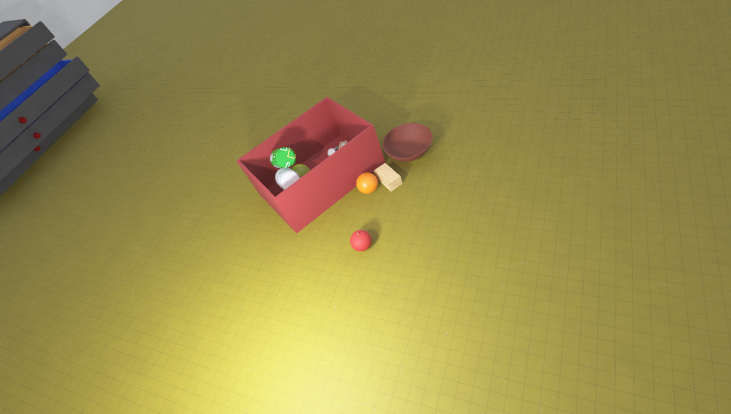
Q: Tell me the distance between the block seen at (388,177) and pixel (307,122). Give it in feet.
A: 1.2 feet
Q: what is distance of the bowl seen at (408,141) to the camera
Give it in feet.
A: 4.8 feet
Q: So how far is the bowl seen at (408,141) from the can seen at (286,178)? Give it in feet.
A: 1.5 feet
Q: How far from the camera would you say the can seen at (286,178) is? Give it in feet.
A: 4.2 feet
